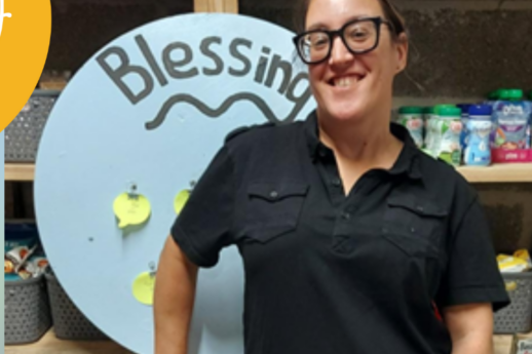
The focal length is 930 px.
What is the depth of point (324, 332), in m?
1.43
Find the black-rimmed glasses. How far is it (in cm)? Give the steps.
Location: (349, 38)
Edges: (298, 50), (387, 23)
Size in pixels = √((387 − 298)² + (50 − 23)²) = 93 px
Actual size ≈ 14.2 cm
Distance from the camera = focal length × actual size ÷ size in pixels = 930 × 14.2 ÷ 93 = 142.0 cm
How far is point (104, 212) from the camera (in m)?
1.67
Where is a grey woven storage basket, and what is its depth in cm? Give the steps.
Location: (28, 126)
Edges: (9, 161), (48, 89)
Size in pixels = √((48 − 9)² + (161 − 89)²) = 82 px
Actual size ≈ 14.9 cm
Distance from the camera = focal length × actual size ÷ size in pixels = 930 × 14.9 ÷ 82 = 169.0 cm
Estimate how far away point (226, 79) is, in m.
1.68
